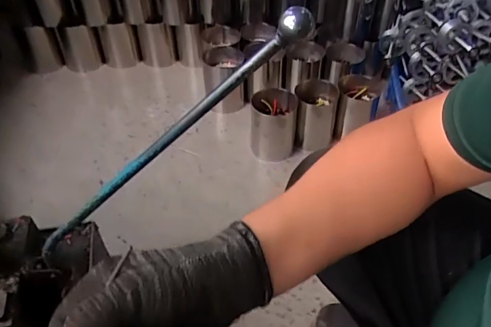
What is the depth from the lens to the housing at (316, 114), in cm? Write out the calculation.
Opposite edges: (315, 78), (315, 151)
Actual size across the line of sight ≈ 20.4 cm
Size in the image = 151 − 78 = 73 px
Focal length ≈ 440 px
Depth = focal length × actual size / size in the image = 440 × 20.4 / 73 = 123.0 cm
